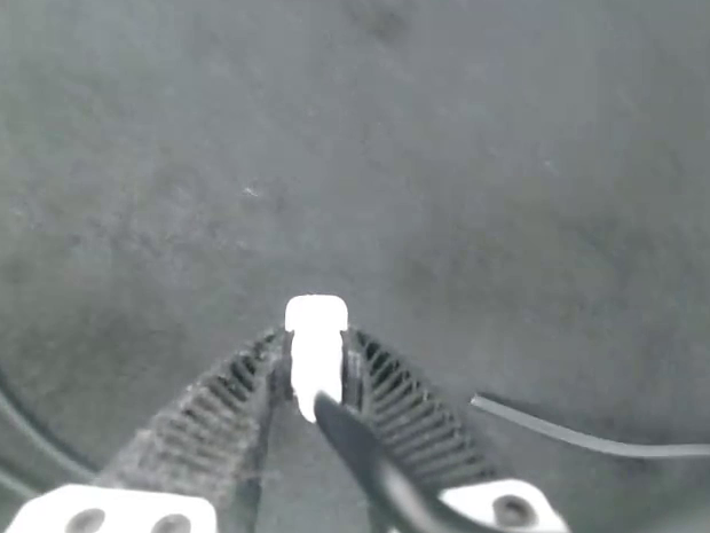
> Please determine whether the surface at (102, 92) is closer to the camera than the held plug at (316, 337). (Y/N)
N
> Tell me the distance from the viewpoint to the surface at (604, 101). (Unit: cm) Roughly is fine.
18 cm
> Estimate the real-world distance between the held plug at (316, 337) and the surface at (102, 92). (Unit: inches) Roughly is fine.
5 in
